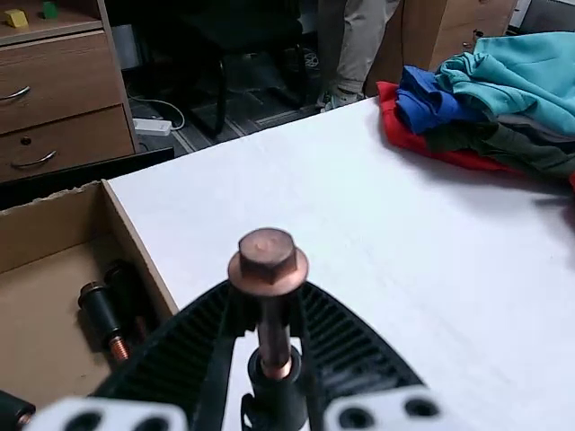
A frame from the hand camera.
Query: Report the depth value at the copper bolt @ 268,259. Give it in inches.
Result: About 4.4 in from the camera.
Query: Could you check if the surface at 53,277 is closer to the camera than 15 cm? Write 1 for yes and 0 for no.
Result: 0
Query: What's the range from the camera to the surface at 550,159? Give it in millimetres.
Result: Somewhere near 373 mm.
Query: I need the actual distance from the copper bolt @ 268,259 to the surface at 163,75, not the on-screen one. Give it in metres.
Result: Approximately 2.229 m.
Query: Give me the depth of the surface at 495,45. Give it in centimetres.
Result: 46.1 cm from the camera.
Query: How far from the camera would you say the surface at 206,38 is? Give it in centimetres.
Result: 157.7 cm from the camera.
